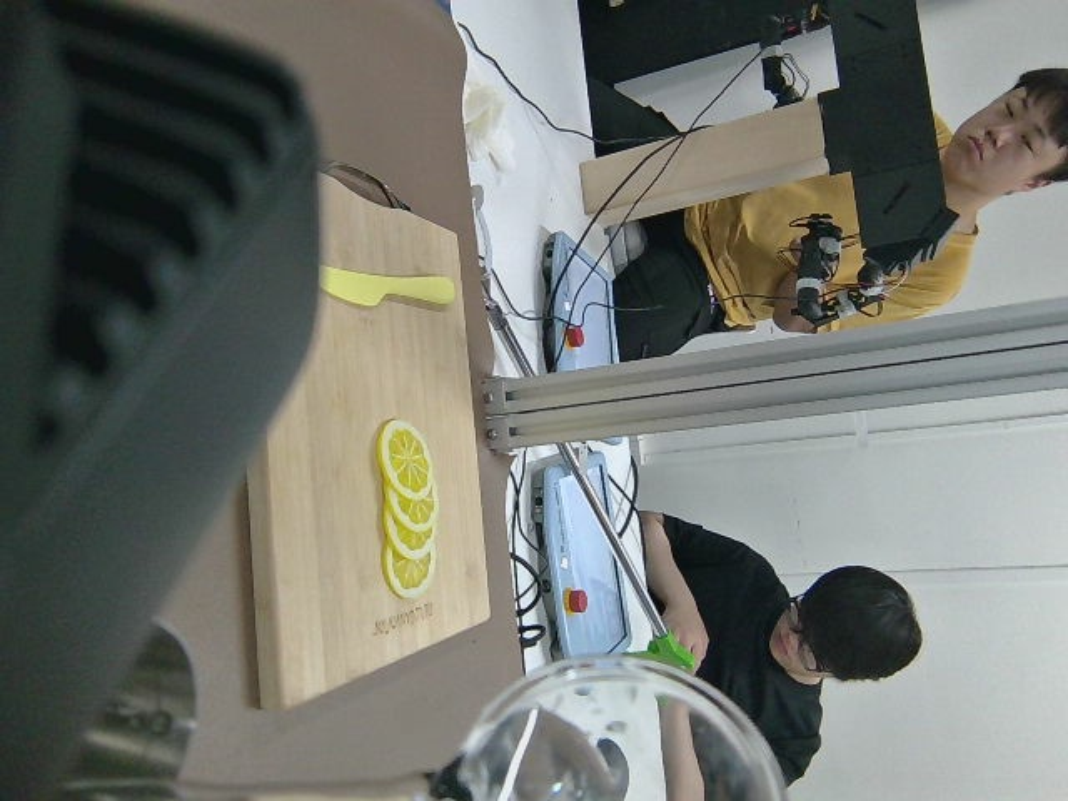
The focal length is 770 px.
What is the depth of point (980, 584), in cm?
222.0
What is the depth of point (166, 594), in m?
0.111
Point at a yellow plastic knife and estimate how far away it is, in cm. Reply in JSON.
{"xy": [357, 287], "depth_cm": 52.8}
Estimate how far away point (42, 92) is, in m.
0.088
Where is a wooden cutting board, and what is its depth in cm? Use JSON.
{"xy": [391, 359], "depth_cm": 55.7}
